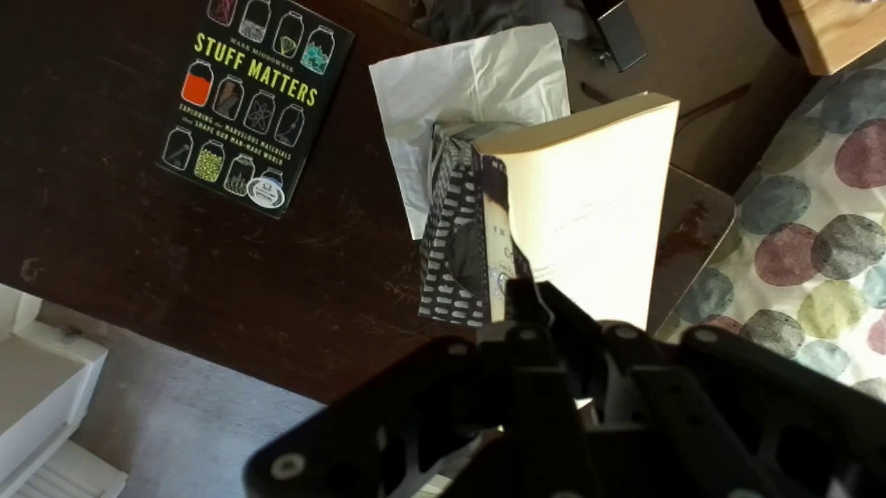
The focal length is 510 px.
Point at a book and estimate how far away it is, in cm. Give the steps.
Pixel: (259, 73)
Opposite edges: (182, 70), (320, 123)
Size in pixels = √((320 - 182)² + (123 - 70)²) = 148 px
Actual size ≈ 15.1 cm
Depth = focal length × actual size / size in pixels = 510 × 15.1 / 148 = 52.0 cm
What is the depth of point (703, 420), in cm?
8.9
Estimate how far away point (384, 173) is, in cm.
58.6
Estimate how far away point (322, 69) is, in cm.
52.9
